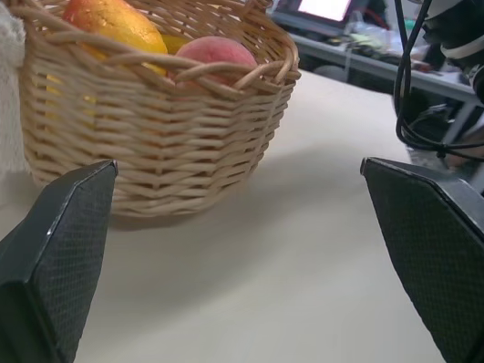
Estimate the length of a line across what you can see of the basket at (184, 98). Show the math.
Physical size: about 15.7 cm
Edge pixels: (18, 74), (283, 113)
Size in the image = sqrt((283 - 18)^2 + (113 - 74)^2) = 268 px
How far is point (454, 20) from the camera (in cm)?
32.0
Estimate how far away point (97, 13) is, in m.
0.22
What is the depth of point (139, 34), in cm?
22.3
